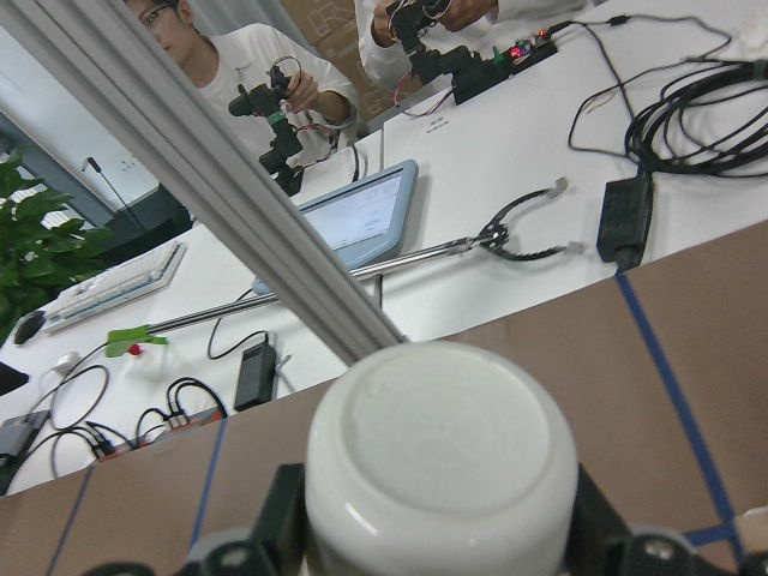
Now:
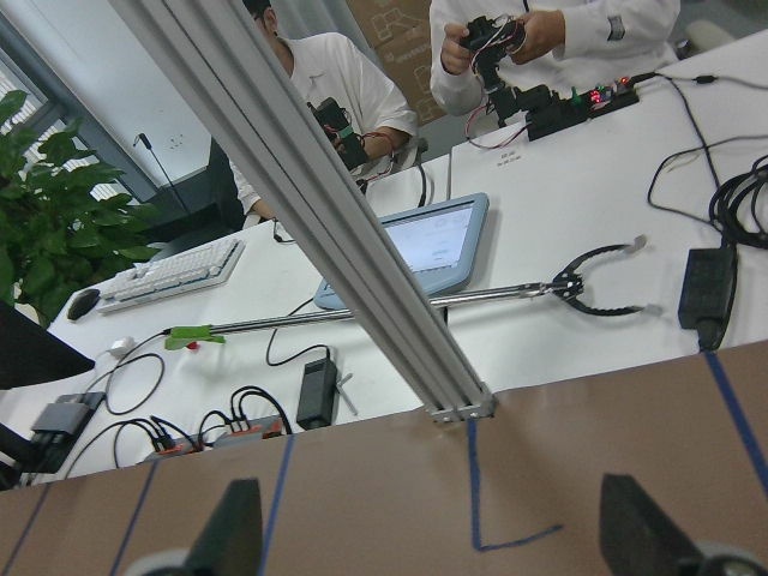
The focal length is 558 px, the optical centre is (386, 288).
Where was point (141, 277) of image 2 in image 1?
[84, 292]
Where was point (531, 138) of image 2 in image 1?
[457, 102]
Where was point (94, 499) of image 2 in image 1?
[33, 514]
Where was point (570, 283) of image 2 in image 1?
[496, 234]
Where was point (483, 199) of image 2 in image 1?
[411, 166]
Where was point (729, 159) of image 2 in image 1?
[642, 92]
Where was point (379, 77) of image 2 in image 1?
[309, 65]
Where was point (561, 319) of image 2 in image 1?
[489, 271]
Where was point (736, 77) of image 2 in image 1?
[647, 14]
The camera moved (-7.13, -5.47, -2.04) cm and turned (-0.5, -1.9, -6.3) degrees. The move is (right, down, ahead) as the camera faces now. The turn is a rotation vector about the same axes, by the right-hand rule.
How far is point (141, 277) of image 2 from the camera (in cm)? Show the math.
In image 1: (84, 292)
Lens distortion: small
Without the rotation = (84, 292) rotated by (0.5, 1.9, 6.3) degrees = (109, 256)
Shift in x = 109 − 141 = -32 px
Pixels from centre = 109 − 386 = -277 px
Depth = (focal length × move right − pixels from centre × move ahead) / shift = (558 × (-7.13) − (-277) × (-2.04)) / (-32) = (-3978.54 − 565.08) / (-32) = -4543.62 / (-32) = 142.0 cm
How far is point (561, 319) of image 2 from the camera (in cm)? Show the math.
In image 1: (489, 271)
Lens distortion: small
Without the rotation = (489, 271) rotated by (0.5, 1.9, 6.3) degrees = (510, 279)
Shift in x = 510 − 561 = -51 px
Pixels from centre = 510 − 386 = 124 px
Depth = (focal length × move right − pixels from centre × move ahead) / shift = (558 × (-7.13) − 124 × (-2.04)) / (-51) = (-3978.54 − (-252.96)) / (-51) = -3725.58 / (-51) = 73.1 cm
